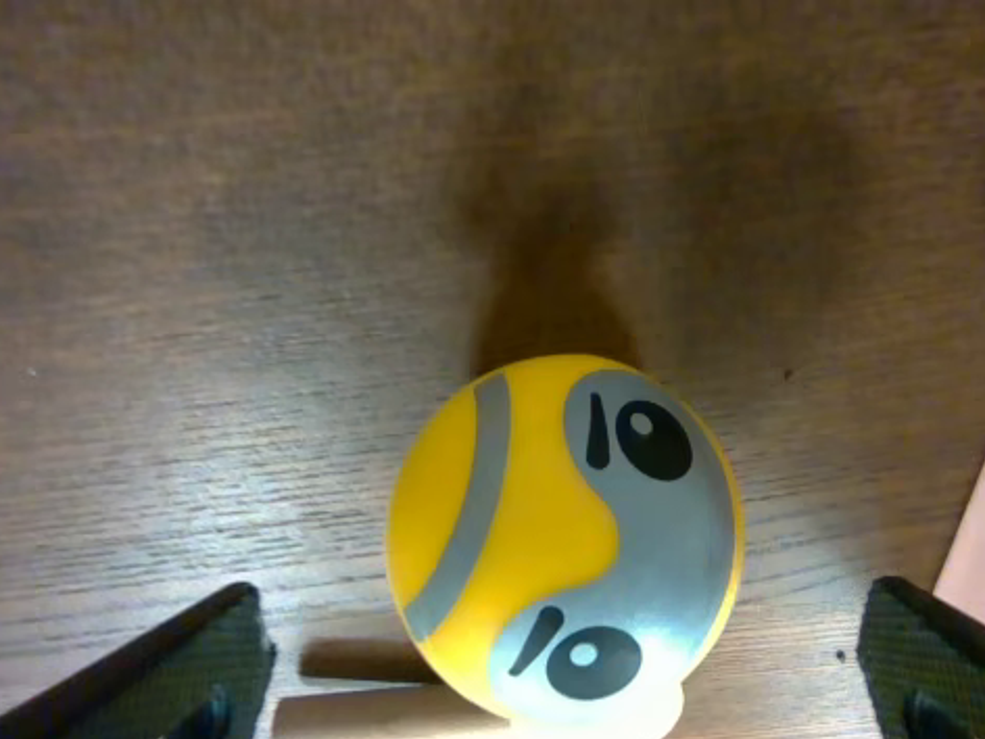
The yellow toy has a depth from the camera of nine centimetres.
